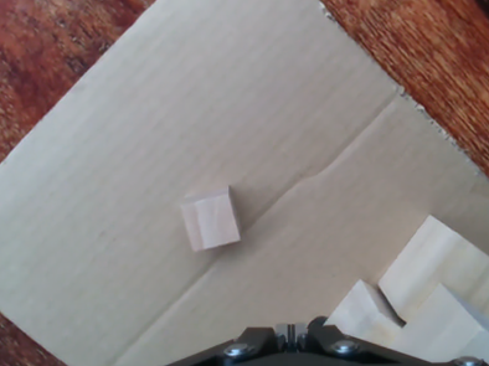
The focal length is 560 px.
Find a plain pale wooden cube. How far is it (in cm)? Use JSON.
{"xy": [207, 210], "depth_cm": 33.9}
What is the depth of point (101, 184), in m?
0.36
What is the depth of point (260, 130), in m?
0.36
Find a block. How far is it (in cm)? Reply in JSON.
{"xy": [439, 259], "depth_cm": 33.4}
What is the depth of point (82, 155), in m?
0.36
